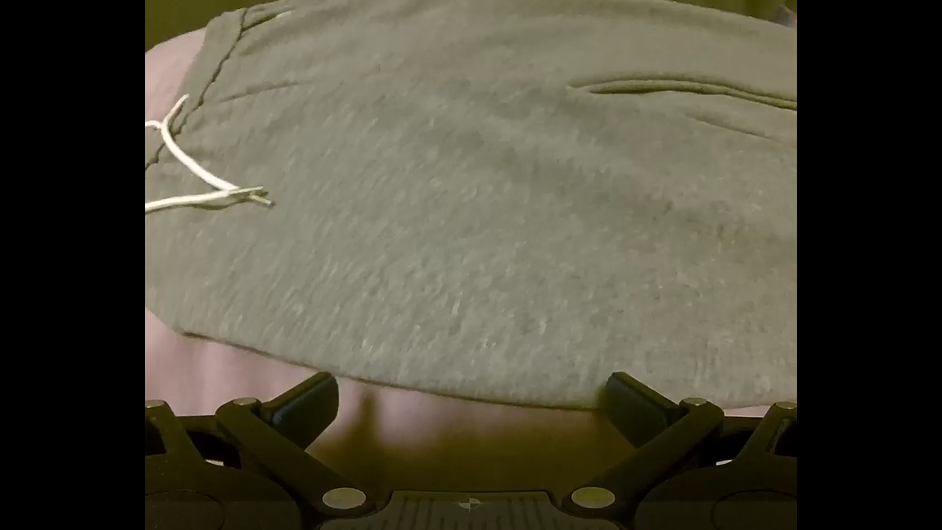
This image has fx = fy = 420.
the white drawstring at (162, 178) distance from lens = 9 inches.
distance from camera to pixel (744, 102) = 10 inches.
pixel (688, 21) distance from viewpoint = 11 inches.
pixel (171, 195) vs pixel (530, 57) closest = Pixel (171, 195).
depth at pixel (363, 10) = 14 inches.
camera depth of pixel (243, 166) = 10 inches.
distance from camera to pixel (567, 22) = 12 inches.
